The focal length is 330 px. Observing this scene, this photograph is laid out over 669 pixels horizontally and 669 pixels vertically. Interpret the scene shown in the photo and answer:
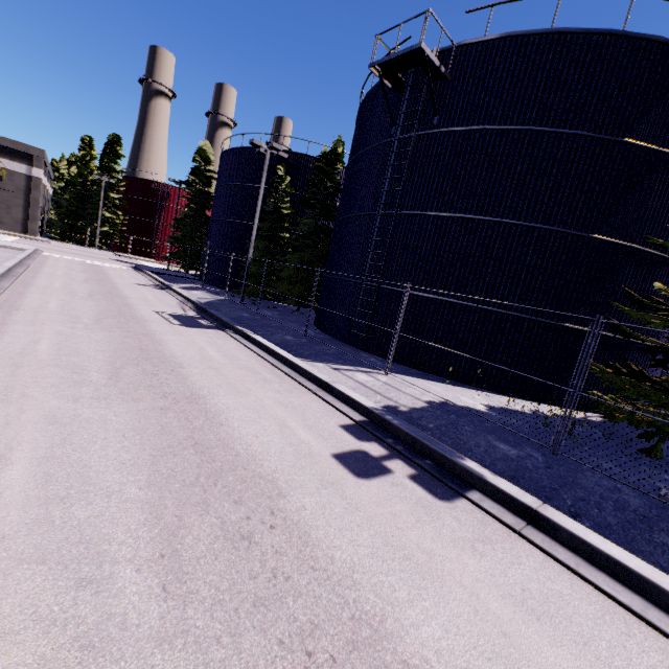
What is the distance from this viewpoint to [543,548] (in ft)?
14.0

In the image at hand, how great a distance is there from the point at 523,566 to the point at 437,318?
9760mm

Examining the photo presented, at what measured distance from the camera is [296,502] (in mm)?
4176

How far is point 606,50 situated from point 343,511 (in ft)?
51.2

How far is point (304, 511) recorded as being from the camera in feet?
13.3

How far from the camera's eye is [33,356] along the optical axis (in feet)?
22.2

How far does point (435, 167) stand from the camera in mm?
12922

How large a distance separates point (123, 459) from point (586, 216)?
14.4 metres

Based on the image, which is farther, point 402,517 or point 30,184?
point 30,184

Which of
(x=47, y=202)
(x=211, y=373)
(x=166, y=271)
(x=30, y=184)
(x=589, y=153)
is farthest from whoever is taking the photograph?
(x=47, y=202)

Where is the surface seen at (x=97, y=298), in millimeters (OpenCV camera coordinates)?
(-9998, -1523, 14125)

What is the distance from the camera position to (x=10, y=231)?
42.3 metres

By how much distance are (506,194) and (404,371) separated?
7.23 metres

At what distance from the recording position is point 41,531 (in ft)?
9.94

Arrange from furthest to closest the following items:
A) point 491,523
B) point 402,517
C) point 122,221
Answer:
point 122,221 → point 491,523 → point 402,517

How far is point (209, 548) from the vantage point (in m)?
3.24

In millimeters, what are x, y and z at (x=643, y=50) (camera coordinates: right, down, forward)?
(9768, -8975, 10578)

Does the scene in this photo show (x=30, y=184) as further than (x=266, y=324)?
Yes

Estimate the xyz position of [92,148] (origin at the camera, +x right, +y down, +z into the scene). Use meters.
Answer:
(-38.88, -29.81, 53.75)

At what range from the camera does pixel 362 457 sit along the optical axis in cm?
566

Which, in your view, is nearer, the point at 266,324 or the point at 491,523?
the point at 491,523

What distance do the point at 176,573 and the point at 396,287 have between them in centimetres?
1232

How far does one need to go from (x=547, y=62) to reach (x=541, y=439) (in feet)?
39.9
